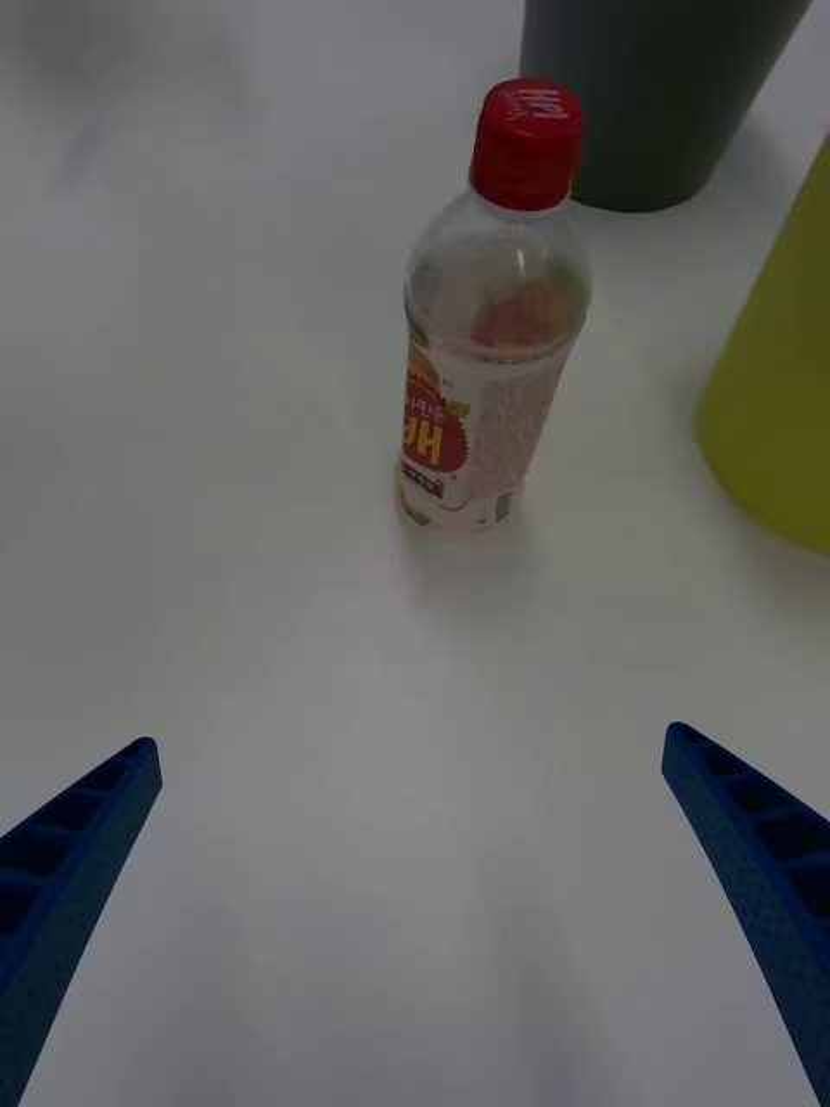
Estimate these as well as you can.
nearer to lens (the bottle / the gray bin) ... The bottle
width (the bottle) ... 6cm
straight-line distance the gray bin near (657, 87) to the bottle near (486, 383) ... 31cm
